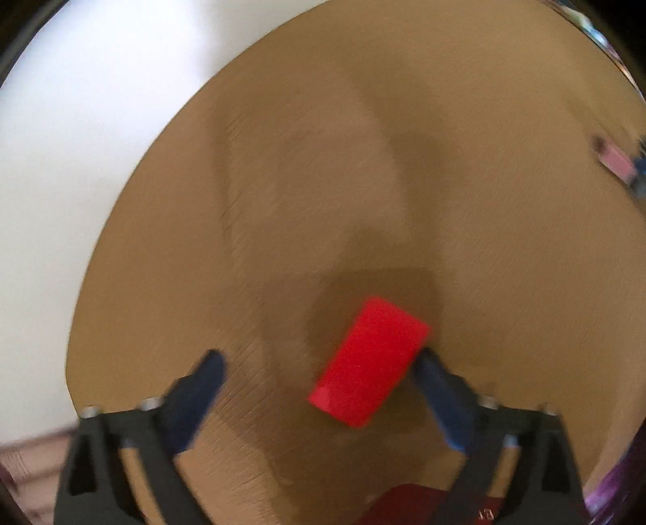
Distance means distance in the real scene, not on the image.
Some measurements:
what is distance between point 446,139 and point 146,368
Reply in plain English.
27.8 cm
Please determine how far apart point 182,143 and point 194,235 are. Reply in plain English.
9.1 cm
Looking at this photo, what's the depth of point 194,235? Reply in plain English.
Close to 15.3 cm.
